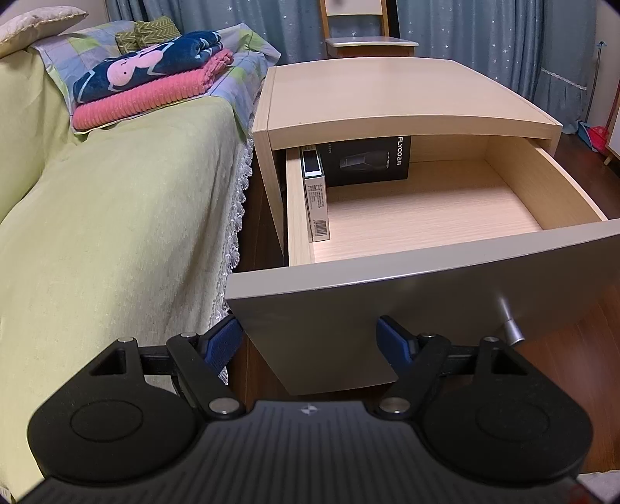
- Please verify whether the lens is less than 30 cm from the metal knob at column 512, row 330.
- yes
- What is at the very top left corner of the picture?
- It is a light-coloured patterned pillow.
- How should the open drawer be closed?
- Push its front panel gently and evenly, keeping the gripper clear of the gap.
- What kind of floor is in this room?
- Dark reddish-brown wood-look floor
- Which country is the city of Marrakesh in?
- Marrakesh is in Morocco.
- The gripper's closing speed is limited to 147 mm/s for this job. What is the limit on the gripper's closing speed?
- The gripper's closing speed is limited to 147 mm/s.
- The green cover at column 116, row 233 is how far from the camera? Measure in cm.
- 29.8 cm
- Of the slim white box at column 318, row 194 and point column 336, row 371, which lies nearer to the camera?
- point column 336, row 371
